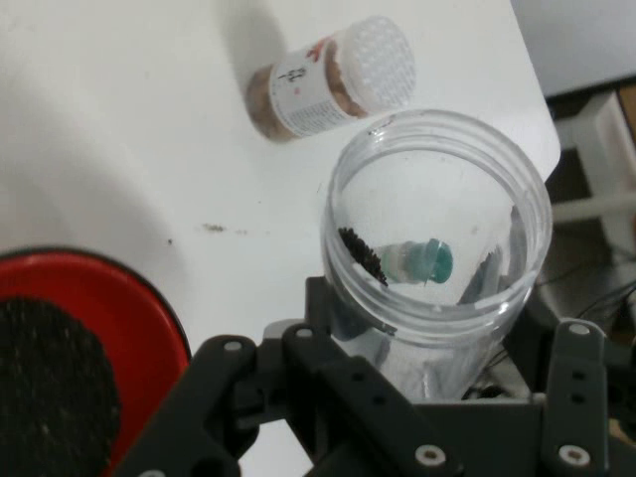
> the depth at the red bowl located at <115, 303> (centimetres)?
approx. 34.6 cm
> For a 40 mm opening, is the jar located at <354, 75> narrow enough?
no
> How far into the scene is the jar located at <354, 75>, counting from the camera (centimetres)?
approx. 39.8 cm
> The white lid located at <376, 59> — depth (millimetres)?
approx. 408 mm
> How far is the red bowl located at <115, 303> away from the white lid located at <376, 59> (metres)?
approx. 0.230 m
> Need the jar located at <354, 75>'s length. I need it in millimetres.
approx. 132 mm
